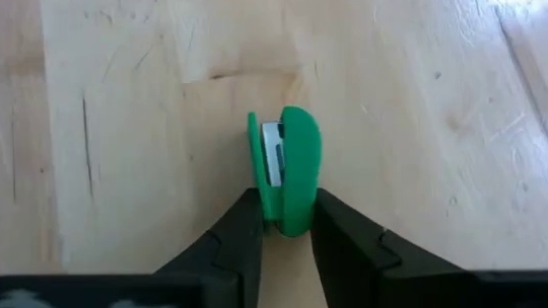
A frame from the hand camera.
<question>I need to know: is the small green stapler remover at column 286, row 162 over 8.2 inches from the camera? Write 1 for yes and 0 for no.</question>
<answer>0</answer>
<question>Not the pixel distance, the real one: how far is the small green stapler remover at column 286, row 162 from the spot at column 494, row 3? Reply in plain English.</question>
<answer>They're about 4.6 inches apart.</answer>
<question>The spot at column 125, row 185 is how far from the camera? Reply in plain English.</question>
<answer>Roughly 4.1 inches from the viewpoint.</answer>
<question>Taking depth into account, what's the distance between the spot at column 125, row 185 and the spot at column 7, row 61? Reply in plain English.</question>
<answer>About 2.4 inches, straight-line.</answer>
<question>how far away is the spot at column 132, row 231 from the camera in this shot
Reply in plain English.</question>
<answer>It's roughly 4.0 inches from the lens.</answer>
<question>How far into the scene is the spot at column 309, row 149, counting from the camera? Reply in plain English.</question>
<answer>That's 3.9 inches.</answer>
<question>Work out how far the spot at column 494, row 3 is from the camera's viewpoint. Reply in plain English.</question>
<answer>It's 5.4 inches away.</answer>
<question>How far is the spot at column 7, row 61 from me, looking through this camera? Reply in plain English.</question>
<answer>4.2 inches from the camera.</answer>
